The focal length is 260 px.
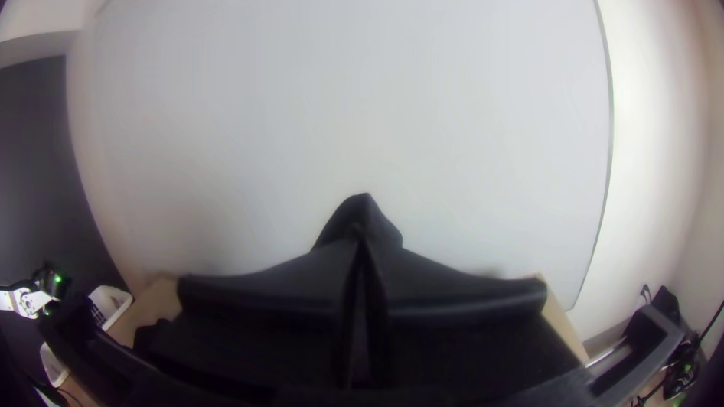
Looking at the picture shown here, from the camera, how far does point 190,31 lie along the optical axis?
49.5 cm

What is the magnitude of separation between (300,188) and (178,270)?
729mm

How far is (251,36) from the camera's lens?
0.49m

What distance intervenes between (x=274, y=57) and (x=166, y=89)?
39.6 cm

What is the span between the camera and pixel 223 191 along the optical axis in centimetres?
67.2

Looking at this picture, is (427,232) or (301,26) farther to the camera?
(427,232)

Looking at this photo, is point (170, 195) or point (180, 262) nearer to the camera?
point (170, 195)

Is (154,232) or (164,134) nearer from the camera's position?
(164,134)

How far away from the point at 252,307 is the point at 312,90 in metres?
0.57

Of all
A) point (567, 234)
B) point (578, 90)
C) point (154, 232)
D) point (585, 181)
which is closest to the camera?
point (578, 90)

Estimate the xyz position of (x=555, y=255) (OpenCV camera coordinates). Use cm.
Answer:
(57.5, 17.5, 62.4)

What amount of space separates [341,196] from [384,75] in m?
0.30

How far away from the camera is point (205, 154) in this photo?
63.3cm

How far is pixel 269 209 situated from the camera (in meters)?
0.67

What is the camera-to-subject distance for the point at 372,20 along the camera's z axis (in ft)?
1.49

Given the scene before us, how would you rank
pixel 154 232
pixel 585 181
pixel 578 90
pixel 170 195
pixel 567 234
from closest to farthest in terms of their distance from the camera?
1. pixel 578 90
2. pixel 585 181
3. pixel 567 234
4. pixel 170 195
5. pixel 154 232

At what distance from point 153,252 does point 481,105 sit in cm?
131.4

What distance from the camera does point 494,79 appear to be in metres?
0.47

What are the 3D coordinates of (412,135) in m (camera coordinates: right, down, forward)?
(0.108, -0.145, 0.547)

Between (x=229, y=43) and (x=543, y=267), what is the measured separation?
1.07m

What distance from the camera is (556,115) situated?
47.4 centimetres

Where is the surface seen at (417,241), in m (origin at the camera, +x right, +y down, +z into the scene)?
(0.139, 0.097, 0.651)

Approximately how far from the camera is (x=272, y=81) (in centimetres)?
53.3
